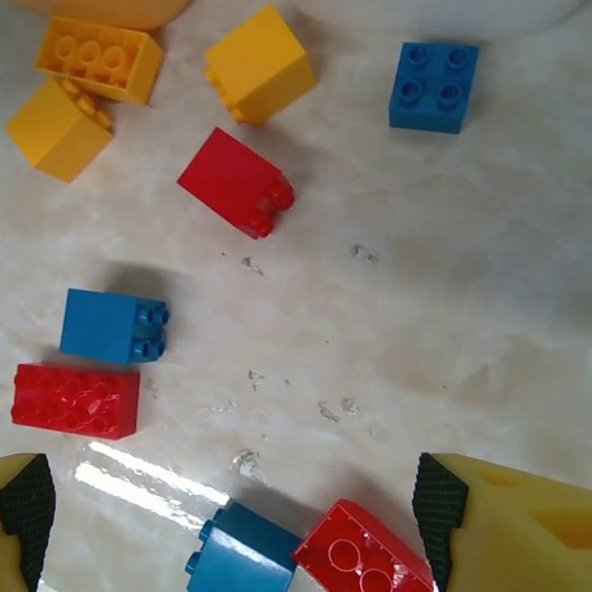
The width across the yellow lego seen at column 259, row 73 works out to 4cm.
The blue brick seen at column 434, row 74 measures 3cm across.
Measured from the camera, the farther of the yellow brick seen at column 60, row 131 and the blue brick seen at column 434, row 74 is the yellow brick.
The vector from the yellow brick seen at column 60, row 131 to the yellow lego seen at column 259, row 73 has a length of 11cm.
